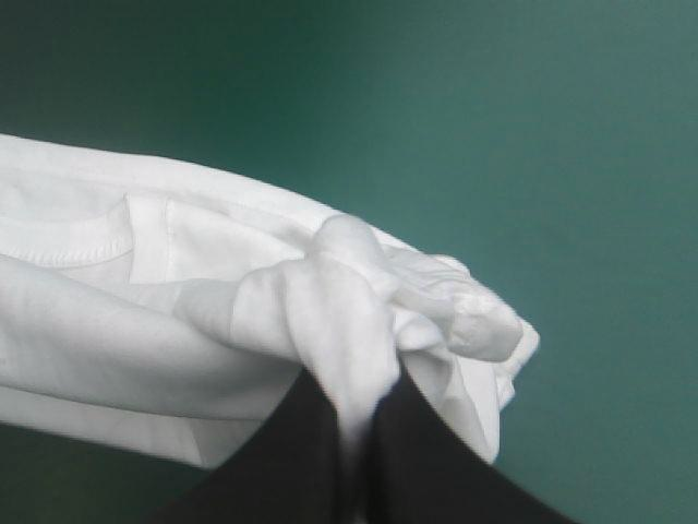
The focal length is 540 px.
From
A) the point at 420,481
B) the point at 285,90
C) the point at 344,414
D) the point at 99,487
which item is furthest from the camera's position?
the point at 285,90

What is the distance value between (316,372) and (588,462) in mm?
197

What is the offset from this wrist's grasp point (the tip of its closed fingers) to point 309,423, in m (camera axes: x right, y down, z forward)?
(-0.007, -0.003, -0.039)

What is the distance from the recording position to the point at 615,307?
264 millimetres

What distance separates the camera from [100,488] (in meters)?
0.26

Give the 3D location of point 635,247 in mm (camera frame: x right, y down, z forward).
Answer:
(144, 5, 273)

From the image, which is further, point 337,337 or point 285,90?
point 285,90

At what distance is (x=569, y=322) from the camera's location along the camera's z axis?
10.36 inches

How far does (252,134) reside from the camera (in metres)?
0.32

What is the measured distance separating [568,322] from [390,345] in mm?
191

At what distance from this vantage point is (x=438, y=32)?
1.081 feet

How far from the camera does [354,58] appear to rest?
0.33 m

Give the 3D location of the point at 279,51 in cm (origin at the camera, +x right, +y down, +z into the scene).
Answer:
(-4.2, -11.5, 33.6)

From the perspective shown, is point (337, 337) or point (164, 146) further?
point (164, 146)

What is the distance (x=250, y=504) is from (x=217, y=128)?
0.28 m

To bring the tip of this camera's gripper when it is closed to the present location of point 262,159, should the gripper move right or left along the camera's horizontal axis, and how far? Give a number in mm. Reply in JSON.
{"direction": "left", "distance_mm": 50}

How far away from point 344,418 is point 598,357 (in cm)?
20.5

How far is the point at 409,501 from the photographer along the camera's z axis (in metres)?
0.06

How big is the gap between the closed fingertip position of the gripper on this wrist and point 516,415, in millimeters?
158

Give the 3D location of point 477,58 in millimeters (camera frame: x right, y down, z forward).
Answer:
(77, -105, 320)

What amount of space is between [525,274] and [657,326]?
6.4cm

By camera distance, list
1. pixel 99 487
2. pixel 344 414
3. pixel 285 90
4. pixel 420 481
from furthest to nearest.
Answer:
pixel 285 90 → pixel 99 487 → pixel 344 414 → pixel 420 481

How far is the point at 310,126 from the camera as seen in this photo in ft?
1.03

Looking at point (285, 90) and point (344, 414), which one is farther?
point (285, 90)

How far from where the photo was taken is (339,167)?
30.4cm

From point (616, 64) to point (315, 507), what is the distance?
1.049 ft

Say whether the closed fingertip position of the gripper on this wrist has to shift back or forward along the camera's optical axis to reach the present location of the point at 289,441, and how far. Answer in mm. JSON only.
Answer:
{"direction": "back", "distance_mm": 44}
